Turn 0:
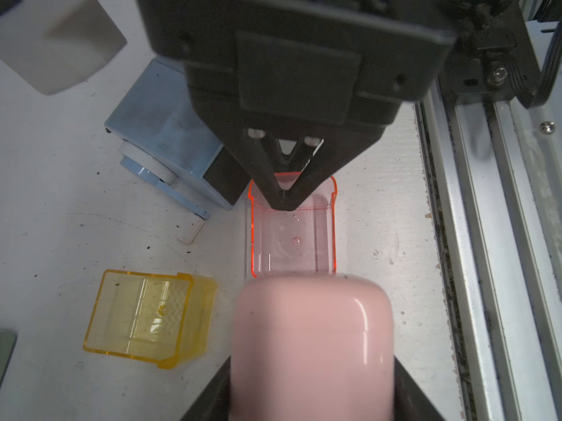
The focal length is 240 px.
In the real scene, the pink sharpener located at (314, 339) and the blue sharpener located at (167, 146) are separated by 12.7 cm, point to point.
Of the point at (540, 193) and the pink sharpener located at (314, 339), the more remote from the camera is the point at (540, 193).
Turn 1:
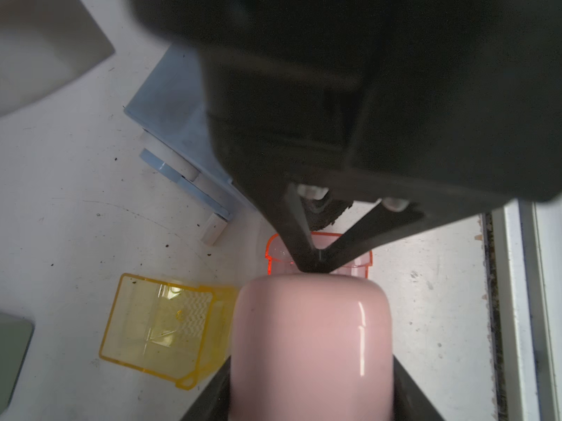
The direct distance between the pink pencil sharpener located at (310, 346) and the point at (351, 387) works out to 1.6 cm.
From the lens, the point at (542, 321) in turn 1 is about 12.2 cm away.
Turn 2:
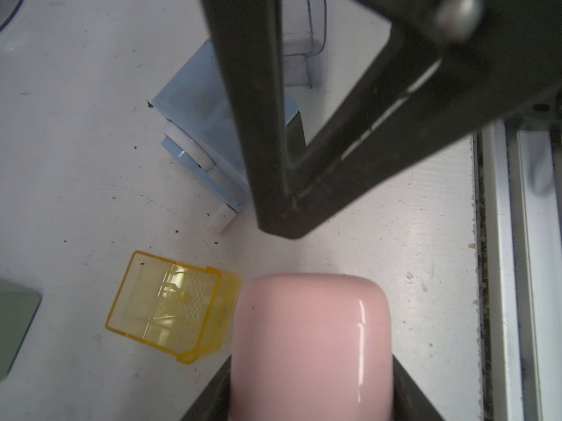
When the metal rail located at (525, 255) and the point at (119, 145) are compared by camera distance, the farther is the point at (119, 145).
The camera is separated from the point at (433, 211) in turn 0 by 16.6 cm.
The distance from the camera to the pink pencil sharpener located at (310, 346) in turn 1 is 6.8 cm.
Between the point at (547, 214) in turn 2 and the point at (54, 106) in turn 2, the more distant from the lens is the point at (54, 106) in turn 2.
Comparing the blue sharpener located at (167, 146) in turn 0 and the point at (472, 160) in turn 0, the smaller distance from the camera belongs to the blue sharpener located at (167, 146) in turn 0.
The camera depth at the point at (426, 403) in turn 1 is 6.3 cm.
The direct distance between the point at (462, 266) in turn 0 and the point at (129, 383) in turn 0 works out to 23.4 cm.
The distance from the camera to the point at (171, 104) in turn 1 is 13.5 cm.
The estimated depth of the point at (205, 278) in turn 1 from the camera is 16.0 cm.
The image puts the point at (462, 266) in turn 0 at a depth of 15.0 cm.
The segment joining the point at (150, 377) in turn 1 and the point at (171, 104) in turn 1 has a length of 15.7 cm.
